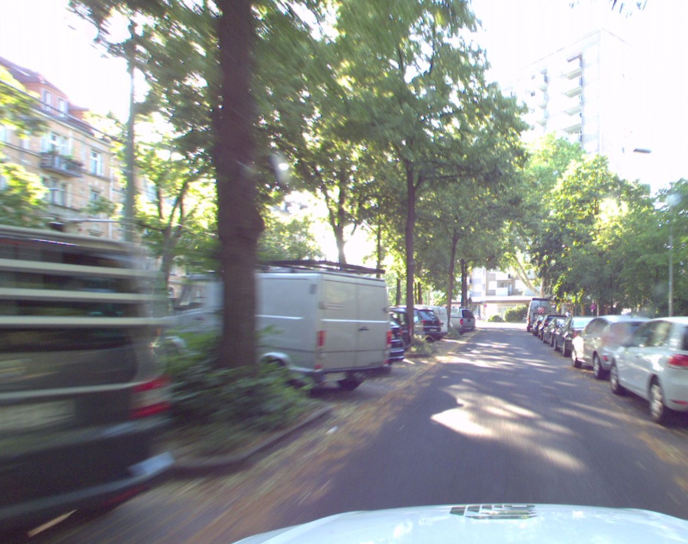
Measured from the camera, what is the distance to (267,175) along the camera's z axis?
21.8 feet

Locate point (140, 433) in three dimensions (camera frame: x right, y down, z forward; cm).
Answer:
(-127, 106, 383)

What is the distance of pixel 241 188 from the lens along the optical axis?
6528mm

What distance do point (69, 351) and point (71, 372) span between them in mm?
126

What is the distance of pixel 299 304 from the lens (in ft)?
29.4

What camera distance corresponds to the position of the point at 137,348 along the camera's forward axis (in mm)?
3823

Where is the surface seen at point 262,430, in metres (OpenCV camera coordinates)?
(-0.80, 1.66, 5.86)

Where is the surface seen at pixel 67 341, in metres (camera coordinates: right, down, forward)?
(-1.53, 0.42, 3.57)

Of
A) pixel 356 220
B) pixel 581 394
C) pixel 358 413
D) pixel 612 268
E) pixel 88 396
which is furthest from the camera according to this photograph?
pixel 356 220

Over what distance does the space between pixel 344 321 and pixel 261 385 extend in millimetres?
2331

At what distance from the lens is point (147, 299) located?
380 cm

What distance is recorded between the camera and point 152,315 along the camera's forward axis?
409 cm

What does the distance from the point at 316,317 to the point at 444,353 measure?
10.6 meters

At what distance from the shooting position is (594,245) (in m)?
27.2

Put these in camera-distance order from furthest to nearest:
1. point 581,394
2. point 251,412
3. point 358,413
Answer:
point 581,394, point 358,413, point 251,412

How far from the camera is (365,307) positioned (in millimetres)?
9372

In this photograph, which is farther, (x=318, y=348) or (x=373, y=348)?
(x=373, y=348)

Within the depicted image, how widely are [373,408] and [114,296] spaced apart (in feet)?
17.2

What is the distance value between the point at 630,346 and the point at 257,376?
5813 millimetres

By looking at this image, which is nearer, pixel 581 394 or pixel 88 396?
pixel 88 396

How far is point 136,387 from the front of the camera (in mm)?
3884

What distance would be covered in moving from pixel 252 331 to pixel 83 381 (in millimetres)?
3100

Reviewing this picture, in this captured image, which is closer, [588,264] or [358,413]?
[358,413]
